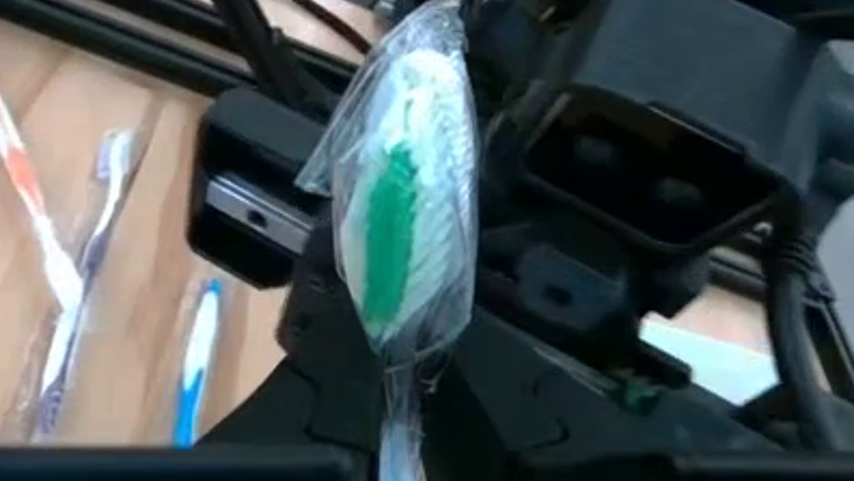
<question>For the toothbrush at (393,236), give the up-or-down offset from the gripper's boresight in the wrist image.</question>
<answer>Up: 2.1 centimeters</answer>
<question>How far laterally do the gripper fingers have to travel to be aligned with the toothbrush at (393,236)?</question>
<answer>Left: 0.3 centimeters</answer>
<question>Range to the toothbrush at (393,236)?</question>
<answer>~8.2 centimeters</answer>
